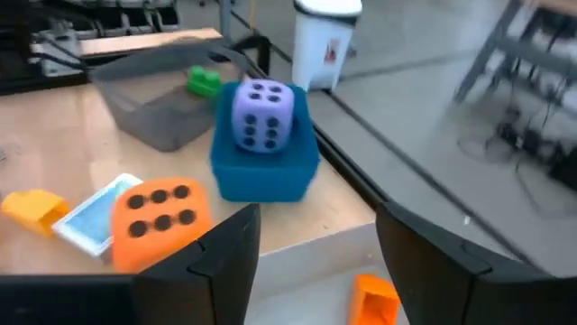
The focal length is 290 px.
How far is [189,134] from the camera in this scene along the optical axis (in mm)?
419

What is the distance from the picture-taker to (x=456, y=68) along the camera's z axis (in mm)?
2853

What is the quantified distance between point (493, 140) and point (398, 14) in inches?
96.48

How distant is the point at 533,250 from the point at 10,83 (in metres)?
1.948

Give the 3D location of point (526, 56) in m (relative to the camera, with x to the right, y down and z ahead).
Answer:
(1.713, -0.778, 2.093)

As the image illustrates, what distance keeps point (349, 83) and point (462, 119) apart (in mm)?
911

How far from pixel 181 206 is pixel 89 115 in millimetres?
308

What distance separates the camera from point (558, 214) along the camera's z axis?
62.75 inches

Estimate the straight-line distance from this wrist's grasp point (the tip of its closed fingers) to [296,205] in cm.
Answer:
26.6

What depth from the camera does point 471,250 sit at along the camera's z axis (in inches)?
2.66

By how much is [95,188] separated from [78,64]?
0.915 feet

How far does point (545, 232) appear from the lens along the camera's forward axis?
1.490 m

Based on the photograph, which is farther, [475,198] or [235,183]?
[475,198]

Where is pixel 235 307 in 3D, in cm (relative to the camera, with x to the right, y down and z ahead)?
(-1.4, 3.7, 7.6)

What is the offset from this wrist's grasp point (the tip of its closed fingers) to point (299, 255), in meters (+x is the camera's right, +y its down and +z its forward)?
(-0.002, 0.061, 0.144)

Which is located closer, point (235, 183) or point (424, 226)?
point (424, 226)

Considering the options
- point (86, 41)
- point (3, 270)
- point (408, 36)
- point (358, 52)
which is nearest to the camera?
point (3, 270)

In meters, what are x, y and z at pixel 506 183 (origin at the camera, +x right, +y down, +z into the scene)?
(1.295, 0.117, 1.736)

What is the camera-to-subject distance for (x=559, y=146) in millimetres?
1930

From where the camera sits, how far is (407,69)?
2734mm

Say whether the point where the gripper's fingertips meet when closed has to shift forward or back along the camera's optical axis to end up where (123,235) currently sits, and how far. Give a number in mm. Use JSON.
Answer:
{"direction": "forward", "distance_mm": 122}

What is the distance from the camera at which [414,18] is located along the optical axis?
3663 mm

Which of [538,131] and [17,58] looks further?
[538,131]

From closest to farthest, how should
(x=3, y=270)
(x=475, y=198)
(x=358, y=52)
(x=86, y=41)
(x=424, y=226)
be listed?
(x=424, y=226), (x=3, y=270), (x=86, y=41), (x=475, y=198), (x=358, y=52)

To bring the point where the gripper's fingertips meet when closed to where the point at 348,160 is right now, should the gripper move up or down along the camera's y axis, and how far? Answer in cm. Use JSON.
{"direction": "up", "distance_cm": 2.4}

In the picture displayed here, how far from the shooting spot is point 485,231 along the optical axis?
4.772ft

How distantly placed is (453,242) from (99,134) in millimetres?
473
